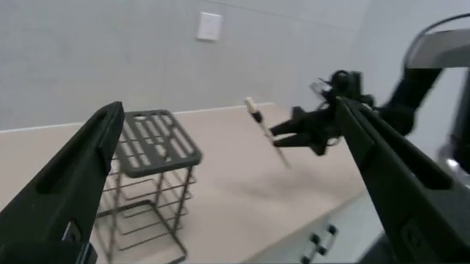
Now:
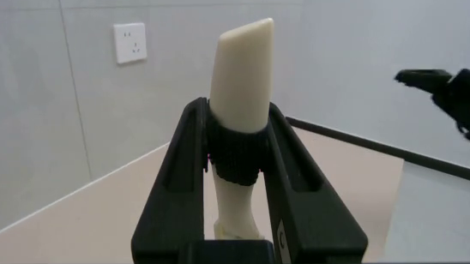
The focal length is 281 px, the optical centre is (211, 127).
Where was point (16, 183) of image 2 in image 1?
[117, 97]
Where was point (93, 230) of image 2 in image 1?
hidden
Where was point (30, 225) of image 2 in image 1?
hidden
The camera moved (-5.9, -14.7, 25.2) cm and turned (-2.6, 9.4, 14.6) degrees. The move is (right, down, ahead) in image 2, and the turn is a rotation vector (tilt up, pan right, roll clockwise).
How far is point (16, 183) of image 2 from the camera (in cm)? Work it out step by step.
Same point in image 1: (117, 97)
Lens distortion: small
Without the rotation = (117, 97) rotated by (2.6, -9.4, -14.6) degrees = (55, 114)
Parallax in y = 114 − 183 = -69 px
Pixels from centre = 114 − 127 = -13 px
Depth = (focal length × move down − pixels from centre × move ahead) / parallax = (281 × (-14.7) − (-13) × 25.2) / (-69) = (-4130.7 − (-327.6)) / (-69) = -3803.1 / (-69) = 55.1 cm
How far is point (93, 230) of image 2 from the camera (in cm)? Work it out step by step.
Same point in image 1: hidden, so can't triangulate
Depth by eye ≈ 56.9 cm
